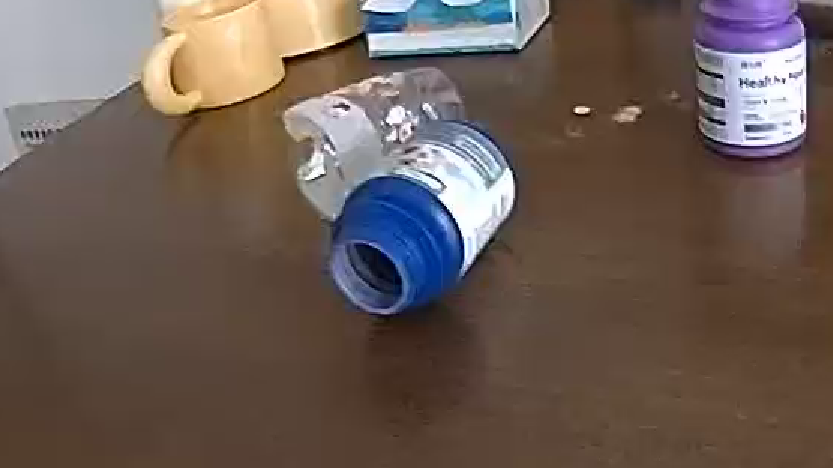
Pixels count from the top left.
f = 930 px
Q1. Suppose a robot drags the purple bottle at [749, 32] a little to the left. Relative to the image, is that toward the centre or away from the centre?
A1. Toward the centre

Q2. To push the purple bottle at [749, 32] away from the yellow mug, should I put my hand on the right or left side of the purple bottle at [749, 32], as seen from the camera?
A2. Left

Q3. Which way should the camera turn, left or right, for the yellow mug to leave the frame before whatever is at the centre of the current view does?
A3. Right

